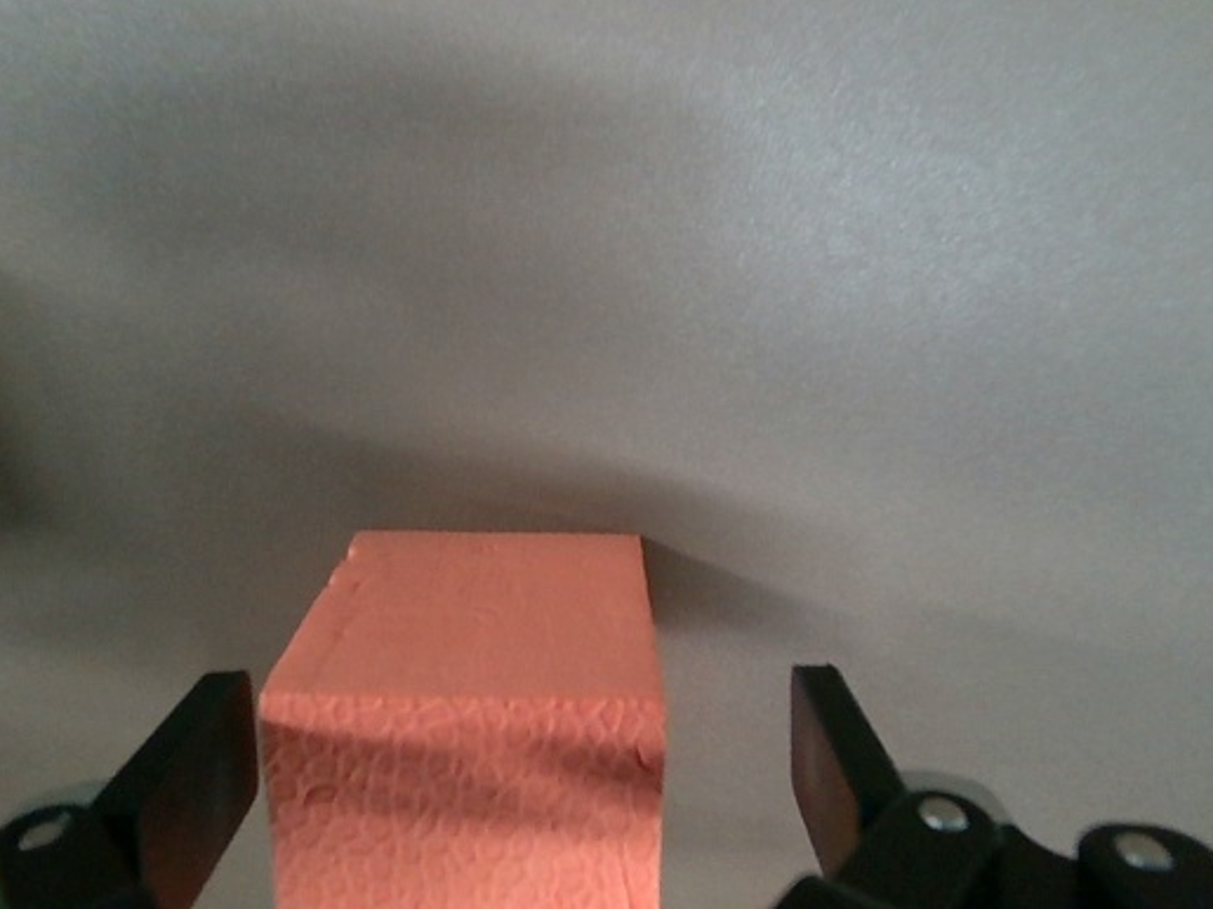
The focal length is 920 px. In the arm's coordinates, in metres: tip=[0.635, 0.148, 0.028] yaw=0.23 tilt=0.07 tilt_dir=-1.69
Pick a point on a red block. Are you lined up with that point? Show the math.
Red block: at (474, 700)
Where the gripper would land: (525, 679)
Gap right in the image ≈ -0.005 m
Gap up in the image ≈ 0.015 m, after correcting for the viewing angle (in raw pixels, the point is below the landing spot)
Image right, in the arm's axes = (cos(yaw), sin(yaw)) = (cos(0.23), sin(0.23)) = (0.974, 0.228)
Image up, in the arm's axes = (-sin(yaw), cos(yaw)) = (-0.228, 0.974)
Move = gap right · image right + gap up · image up = -0.005 · (0.974, 0.228) + 0.015 · (-0.228, 0.974) = (-0.008, 0.013) m
Goal = tip + move = (0.635, 0.148) + (-0.008, 0.013) = (0.627, 0.161) m
Distance to move = √((-0.008)² + 0.013²) = 0.015 m
Lined up (within 0.02 m)? 0.015 < 0.02, so yes
